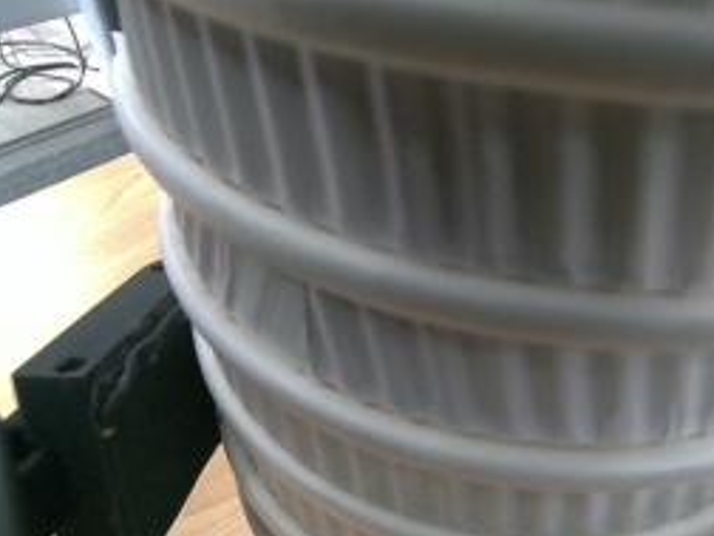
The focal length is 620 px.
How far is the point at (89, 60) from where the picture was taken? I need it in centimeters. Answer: 210 centimeters from the camera.
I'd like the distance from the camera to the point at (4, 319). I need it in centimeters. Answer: Somewhere near 36 centimeters.
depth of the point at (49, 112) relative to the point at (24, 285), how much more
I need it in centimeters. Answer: Roughly 153 centimeters farther from the camera.
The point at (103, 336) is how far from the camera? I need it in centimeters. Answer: The point at (103, 336) sits about 8 centimeters away.
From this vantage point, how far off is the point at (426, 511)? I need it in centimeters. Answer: It's 5 centimeters away.
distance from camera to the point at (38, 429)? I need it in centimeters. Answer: 7 centimeters or so.
